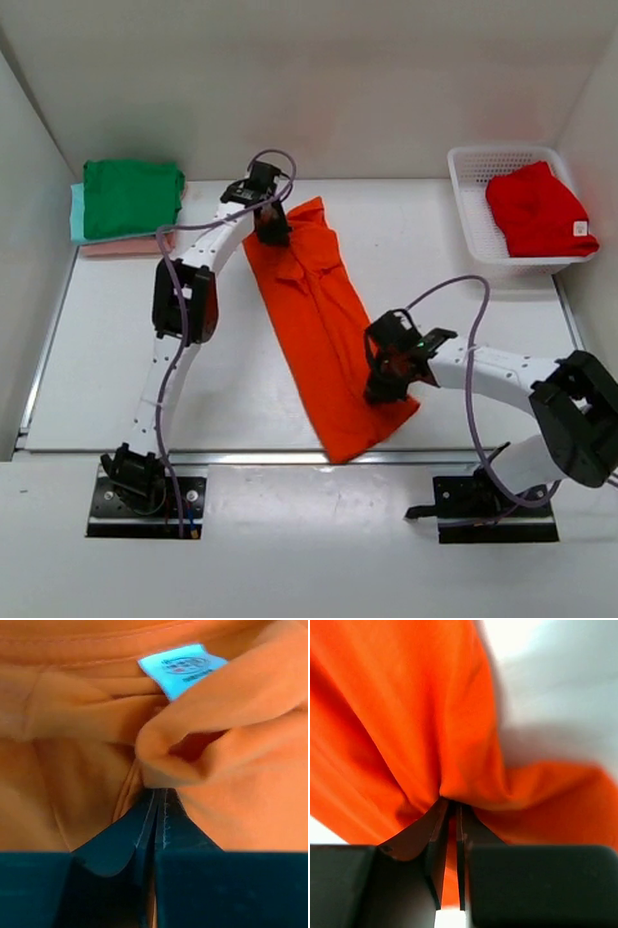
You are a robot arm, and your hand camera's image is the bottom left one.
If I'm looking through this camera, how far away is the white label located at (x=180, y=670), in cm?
13.5 cm
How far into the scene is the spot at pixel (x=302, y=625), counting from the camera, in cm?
13.4 cm
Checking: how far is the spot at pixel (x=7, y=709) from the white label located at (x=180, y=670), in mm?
65 mm
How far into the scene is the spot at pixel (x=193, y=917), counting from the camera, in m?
0.032 m
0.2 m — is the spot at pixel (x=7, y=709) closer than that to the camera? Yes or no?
yes
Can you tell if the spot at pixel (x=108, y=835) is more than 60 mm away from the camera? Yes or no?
yes
